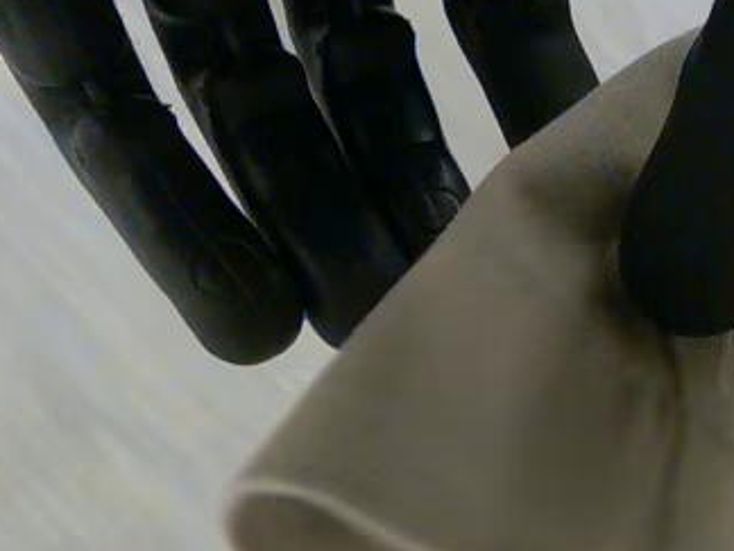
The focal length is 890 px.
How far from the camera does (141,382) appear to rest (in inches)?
22.95

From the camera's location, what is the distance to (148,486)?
0.58 metres

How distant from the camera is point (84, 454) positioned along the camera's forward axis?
577mm

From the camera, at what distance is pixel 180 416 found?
1.929 ft

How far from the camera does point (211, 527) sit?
594 mm

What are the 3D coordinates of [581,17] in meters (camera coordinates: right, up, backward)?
(0.155, 0.186, -0.648)

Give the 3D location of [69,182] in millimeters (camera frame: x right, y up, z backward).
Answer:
(-181, 56, -573)

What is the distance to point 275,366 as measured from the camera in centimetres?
60.0

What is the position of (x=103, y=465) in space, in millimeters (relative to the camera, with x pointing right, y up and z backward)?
(-168, -122, -579)

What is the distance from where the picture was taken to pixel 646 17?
2.167 feet

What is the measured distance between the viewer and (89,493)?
1.895 feet

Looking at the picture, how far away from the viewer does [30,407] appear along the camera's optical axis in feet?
1.87
